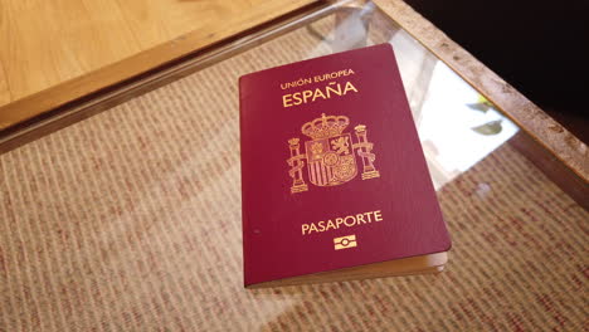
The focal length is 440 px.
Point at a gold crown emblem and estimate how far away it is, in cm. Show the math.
Pixel: (325, 126)
Endpoints: (301, 131), (349, 121)
Apparent size = √((349 − 301)² + (131 − 121)²) = 49 px
Actual size ≈ 2.5 cm
Depth = focal length × actual size ÷ apparent size = 440 × 2.5 ÷ 49 = 22.4 cm
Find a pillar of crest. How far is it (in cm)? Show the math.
Pixel: (365, 154)
Endpoints: (360, 125), (371, 177)
Apparent size = √((371 − 360)² + (177 − 125)²) = 53 px
Actual size ≈ 2.7 cm
Depth = focal length × actual size ÷ apparent size = 440 × 2.7 ÷ 53 = 22.4 cm
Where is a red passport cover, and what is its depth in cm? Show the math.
Pixel: (332, 167)
Endpoints: (325, 57), (340, 268)
Apparent size = √((340 − 325)² + (268 − 57)²) = 212 px
Actual size ≈ 10.5 cm
Depth = focal length × actual size ÷ apparent size = 440 × 10.5 ÷ 212 = 21.8 cm
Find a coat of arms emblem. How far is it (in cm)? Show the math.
Pixel: (330, 154)
Endpoints: (288, 164), (371, 143)
Apparent size = √((371 − 288)² + (164 − 143)²) = 86 px
Actual size ≈ 4.3 cm
Depth = focal length × actual size ÷ apparent size = 440 × 4.3 ÷ 86 = 22.0 cm
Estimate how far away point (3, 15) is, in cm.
30.3
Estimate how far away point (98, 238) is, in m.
0.242
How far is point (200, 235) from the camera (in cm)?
24.3
